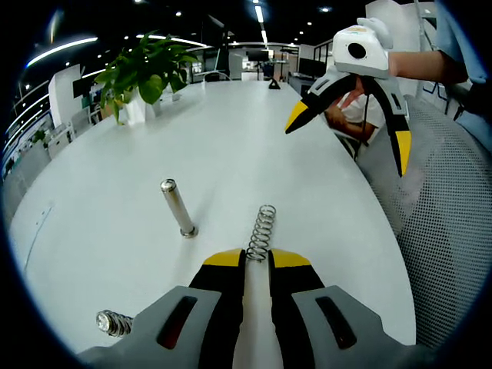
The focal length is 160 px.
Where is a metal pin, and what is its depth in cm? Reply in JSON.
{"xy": [188, 231], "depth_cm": 12.9}
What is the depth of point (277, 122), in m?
0.363
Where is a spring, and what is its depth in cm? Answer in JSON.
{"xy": [257, 251], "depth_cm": 12.2}
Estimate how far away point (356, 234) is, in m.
0.130
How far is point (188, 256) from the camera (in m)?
0.116
